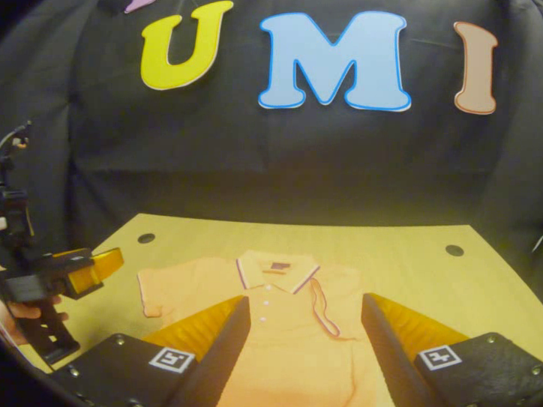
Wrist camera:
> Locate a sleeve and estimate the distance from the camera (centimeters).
162,290, 42 centimetres
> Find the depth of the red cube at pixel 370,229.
No red cube in view, so I can't say.
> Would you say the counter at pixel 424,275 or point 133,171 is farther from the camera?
Point 133,171 is further.
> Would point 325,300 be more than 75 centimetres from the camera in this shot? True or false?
false
